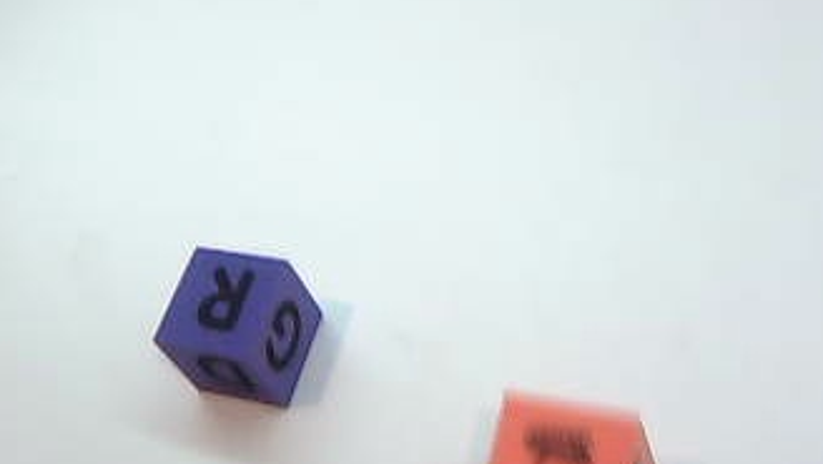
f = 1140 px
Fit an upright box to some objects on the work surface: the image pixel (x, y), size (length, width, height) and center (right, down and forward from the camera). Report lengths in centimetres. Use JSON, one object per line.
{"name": "purple cube", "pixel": [244, 327], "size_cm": [5.6, 5.2, 5.2], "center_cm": [-7.5, 4.9, 52.7]}

